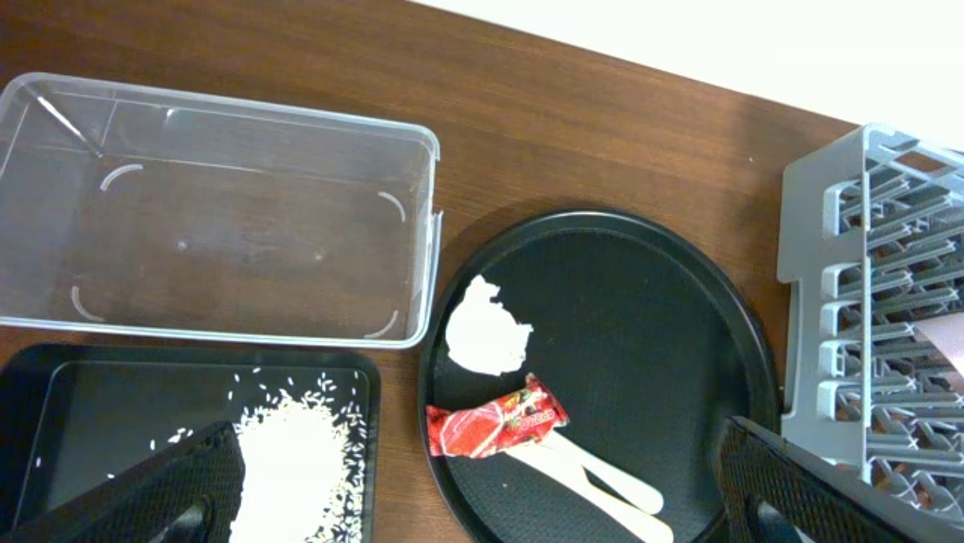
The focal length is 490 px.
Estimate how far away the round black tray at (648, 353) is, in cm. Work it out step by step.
Real span ≈ 24.0 cm
Edges: (578, 442), (660, 226)
Span in the image = sqrt((660 - 578)^2 + (442 - 226)^2) = 231 px
Depth = focal length * real span / span in the image = 490 * 24.0 / 231 = 50.9 cm
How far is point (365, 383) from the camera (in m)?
0.434
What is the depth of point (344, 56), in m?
0.530
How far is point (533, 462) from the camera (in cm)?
44.5
